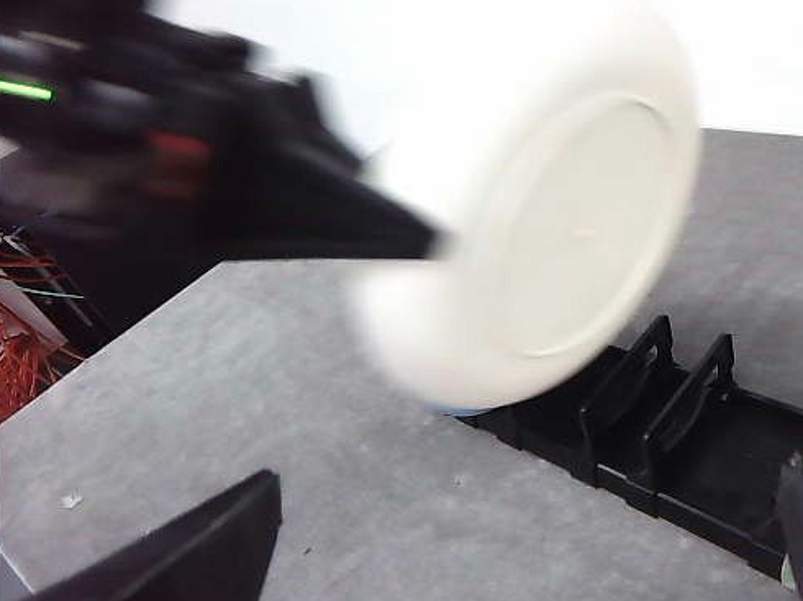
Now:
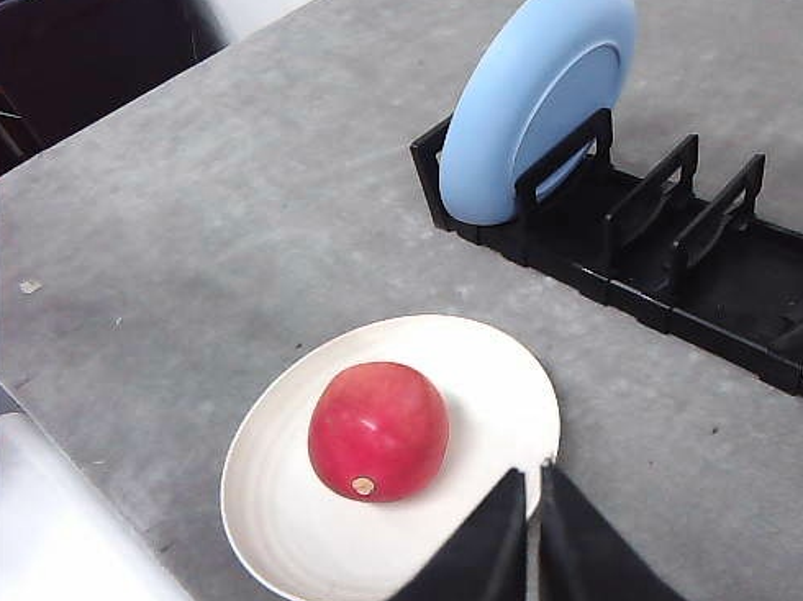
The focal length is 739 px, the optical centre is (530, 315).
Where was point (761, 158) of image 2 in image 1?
[726, 336]
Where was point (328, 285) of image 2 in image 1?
[337, 482]
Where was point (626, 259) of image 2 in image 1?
[612, 441]
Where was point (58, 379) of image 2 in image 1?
hidden
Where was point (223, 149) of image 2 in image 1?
[247, 344]
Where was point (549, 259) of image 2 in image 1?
[540, 442]
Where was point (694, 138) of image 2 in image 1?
[663, 319]
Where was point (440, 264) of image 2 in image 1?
[440, 452]
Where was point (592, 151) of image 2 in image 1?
hidden
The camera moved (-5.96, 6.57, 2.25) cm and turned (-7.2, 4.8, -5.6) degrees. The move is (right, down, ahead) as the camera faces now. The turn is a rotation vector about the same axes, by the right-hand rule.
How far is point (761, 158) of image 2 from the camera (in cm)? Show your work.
Same point in image 1: (726, 336)
Lens distortion: small
With the camera's turn undone = (726, 336) rotated by (7.2, -4.8, 5.6) degrees = (663, 259)
Parallax in y = 259 - 158 = 101 px
Pixels from centre = 259 - 315 = -56 px
Depth = (focal length * move down - pixels from centre * move ahead) / parallax = (739 * 6.57 - (-56) * 2.25) / 101 = (4855.23 - (-126)) / 101 = 4981.23 / 101 = 49.3 cm
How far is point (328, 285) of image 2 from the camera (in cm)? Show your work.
Same point in image 1: (337, 482)
Lens distortion: small
With the camera's turn undone = (337, 482) rotated by (7.2, -4.8, 5.6) degrees = (262, 367)
Parallax in y = 367 - 285 = 82 px
Pixels from centre = 367 - 315 = 52 px
Depth = (focal length * move down - pixels from centre * move ahead) / parallax = (739 * 6.57 - 52 * 2.25) / 82 = (4855.23 - 117) / 82 = 4738.23 / 82 = 57.8 cm
